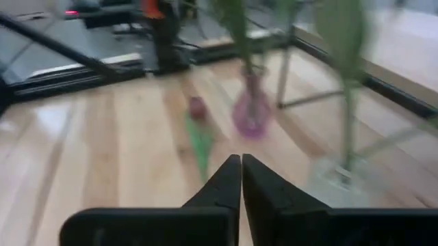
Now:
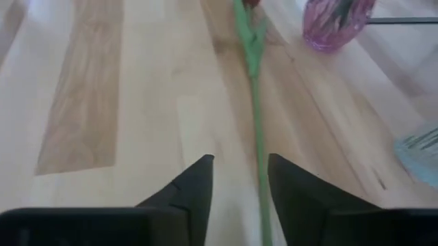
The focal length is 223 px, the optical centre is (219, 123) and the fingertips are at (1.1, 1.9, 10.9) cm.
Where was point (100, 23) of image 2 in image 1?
[105, 154]
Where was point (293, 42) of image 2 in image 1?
[233, 136]
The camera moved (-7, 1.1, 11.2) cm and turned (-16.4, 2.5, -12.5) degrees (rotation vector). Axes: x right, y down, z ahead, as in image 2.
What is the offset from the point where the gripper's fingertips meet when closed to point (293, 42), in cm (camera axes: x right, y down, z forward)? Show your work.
Same point in image 1: (233, 136)
Lens distortion: small
With the camera's turn undone = (233, 136) rotated by (16.4, -2.5, 12.5) degrees = (227, 74)
Shift in x = 227 − 293 = -66 px
Pixels from centre = 227 − 219 = 8 px
Depth = (focal length × move right − pixels from centre × move ahead) ÷ shift = (223 × (-7) − 8 × 11.2) ÷ (-66) = (-1561 − 89.6) ÷ (-66) = -1650.6 ÷ (-66) = 25.0 cm
Right of the camera ≈ 8.4 cm
Down from the camera ≈ -9.3 cm
Offset = (right, down, depth) − fingertips = (8.4, -9.3, 25.0) − (1.1, 1.9, 10.9) = (7.3, -11.2, 14.1) cm
Between the fingers? no
